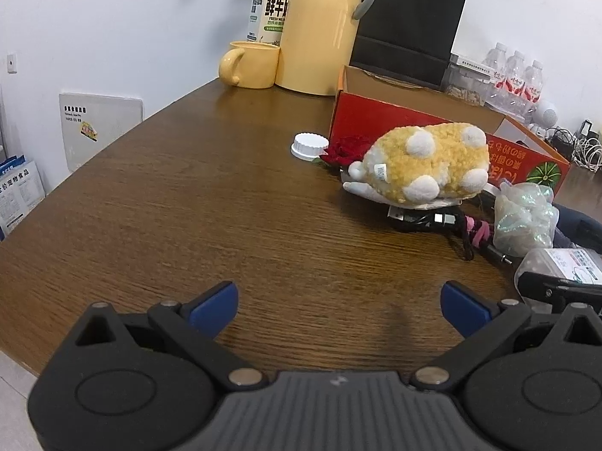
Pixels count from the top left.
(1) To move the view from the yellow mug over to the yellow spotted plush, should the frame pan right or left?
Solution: Right
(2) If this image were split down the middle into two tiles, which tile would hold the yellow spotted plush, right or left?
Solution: Right
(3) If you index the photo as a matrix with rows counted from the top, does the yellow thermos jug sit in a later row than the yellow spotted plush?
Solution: No
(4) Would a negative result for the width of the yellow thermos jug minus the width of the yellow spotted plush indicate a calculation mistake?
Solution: Yes
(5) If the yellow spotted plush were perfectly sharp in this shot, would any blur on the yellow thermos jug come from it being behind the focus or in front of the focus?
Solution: Behind the focus
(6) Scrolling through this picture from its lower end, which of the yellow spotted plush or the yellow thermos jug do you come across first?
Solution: The yellow spotted plush
